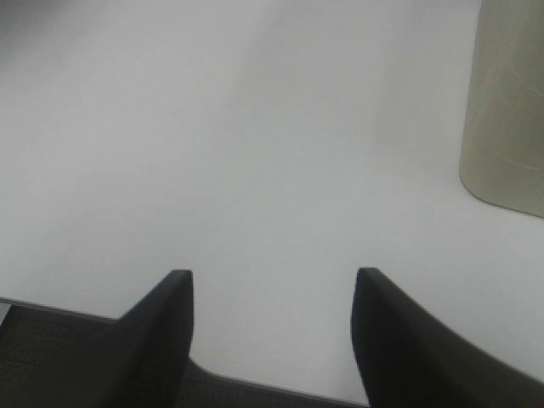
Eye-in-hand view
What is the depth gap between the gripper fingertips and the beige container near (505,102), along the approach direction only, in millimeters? About 198 mm.
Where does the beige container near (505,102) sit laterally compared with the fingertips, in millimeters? 168 mm to the right.
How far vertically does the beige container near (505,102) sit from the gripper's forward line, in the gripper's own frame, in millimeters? 22 mm up.
